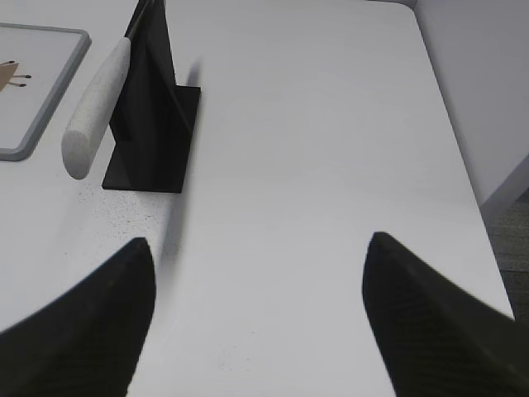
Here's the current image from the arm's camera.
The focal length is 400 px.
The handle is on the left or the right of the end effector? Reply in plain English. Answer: That's left.
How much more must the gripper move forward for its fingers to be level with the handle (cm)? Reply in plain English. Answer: 15.6 centimetres.
